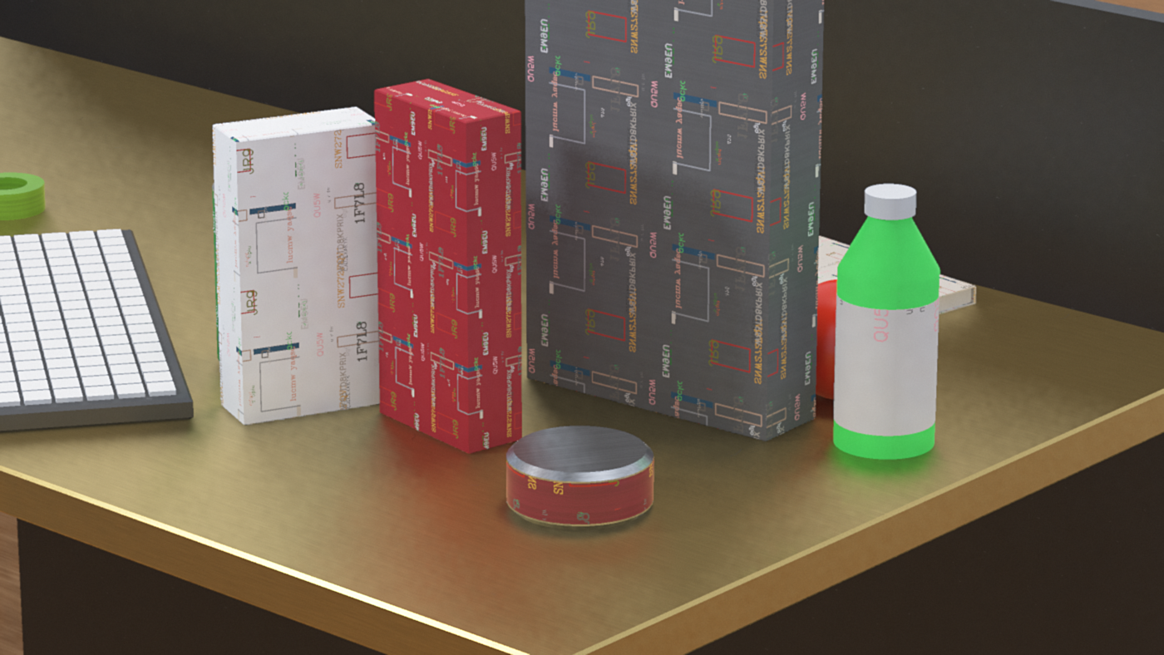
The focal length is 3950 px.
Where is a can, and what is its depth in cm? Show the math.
Pixel: (579, 477)
Edge pixels: (506, 477), (653, 477)
Apparent span = 653 - 506 = 147 px
Physical span ~ 8.4 cm
Depth = focal length * physical span / apparent span = 3950 * 8.4 / 147 = 225.7 cm
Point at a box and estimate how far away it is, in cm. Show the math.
Pixel: (449, 263)
Edge pixels: (447, 85), (452, 445)
Apparent span = sqrt((452 - 447)**2 + (445 - 85)**2) = 360 px
Physical span ~ 21.6 cm
Depth = focal length * physical span / apparent span = 3950 * 21.6 / 360 = 237.0 cm
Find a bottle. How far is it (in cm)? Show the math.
Pixel: (886, 333)
Edge pixels: (883, 459), (890, 185)
Apparent span = sqrt((890 - 883)**2 + (459 - 185)**2) = 274 px
Physical span ~ 16.4 cm
Depth = focal length * physical span / apparent span = 3950 * 16.4 / 274 = 236.4 cm
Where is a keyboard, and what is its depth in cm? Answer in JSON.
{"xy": [83, 335], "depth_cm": 252.2}
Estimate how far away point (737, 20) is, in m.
2.318
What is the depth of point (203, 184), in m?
2.900
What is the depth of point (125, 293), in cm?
260.4
